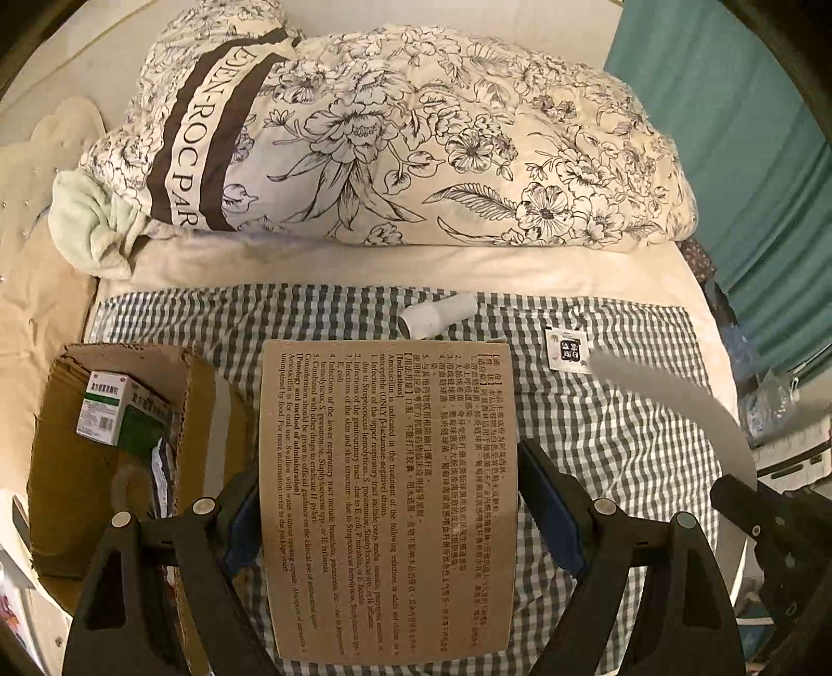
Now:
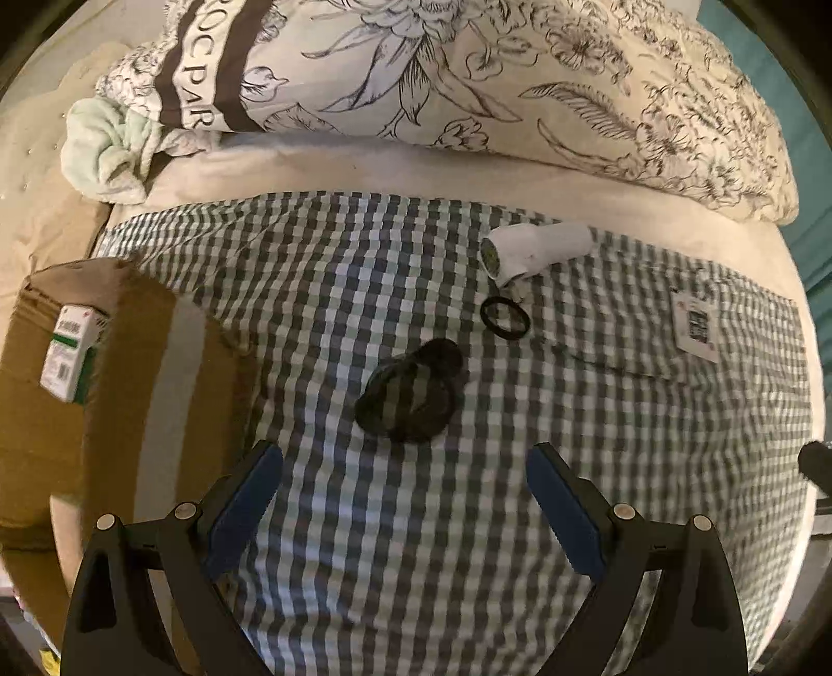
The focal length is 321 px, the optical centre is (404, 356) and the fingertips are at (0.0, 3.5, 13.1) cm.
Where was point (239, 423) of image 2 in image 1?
[249, 453]
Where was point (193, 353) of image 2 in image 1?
[226, 406]
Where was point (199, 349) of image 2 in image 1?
[229, 402]
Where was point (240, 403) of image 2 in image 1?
[248, 441]
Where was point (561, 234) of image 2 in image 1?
[453, 304]
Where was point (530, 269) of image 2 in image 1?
[431, 333]
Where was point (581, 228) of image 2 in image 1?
[469, 297]
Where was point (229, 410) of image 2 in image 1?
[243, 446]
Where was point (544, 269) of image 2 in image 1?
[443, 330]
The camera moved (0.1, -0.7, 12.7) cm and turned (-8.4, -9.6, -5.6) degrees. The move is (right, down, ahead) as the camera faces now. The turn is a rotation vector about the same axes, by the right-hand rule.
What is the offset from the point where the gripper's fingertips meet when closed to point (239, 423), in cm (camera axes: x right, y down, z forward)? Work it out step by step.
In image 1: (249, 453)
Lens distortion: too large to triangulate
Estimated depth ≈ 20.3 cm
Right of the camera ≈ -11.7 cm
Down from the camera ≈ 4.7 cm
Offset = (right, down, depth) − fingertips = (-11.7, 4.7, 20.3) − (0.0, 3.5, 13.1) = (-11.7, 1.2, 7.2) cm
Would the fingertips close on that exact spot? no
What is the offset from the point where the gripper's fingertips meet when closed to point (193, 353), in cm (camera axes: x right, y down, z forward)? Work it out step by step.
In image 1: (226, 406)
Lens distortion: large, but it has little effect on this depth
Without the rotation = (226, 406) rotated by (8.4, 9.6, 5.6) degrees = (291, 343)
Shift in x = 291 − 193 = 98 px
Pixels from centre = 291 − 404 = -113 px
Depth = (focal length × move right − pixels from centre × move ahead) / shift = (321 × 0.1 − (-113) × 12.7) / 98 = (32.1 − (-1435.1)) / 98 = 1467.2 / 98 = 15.0 cm
Right of the camera ≈ -11.7 cm
Down from the camera ≈ -0.1 cm
Offset = (right, down, depth) − fingertips = (-11.7, -0.1, 15.0) − (0.0, 3.5, 13.1) = (-11.7, -3.6, 1.9) cm
Would the fingertips close on that exact spot? no
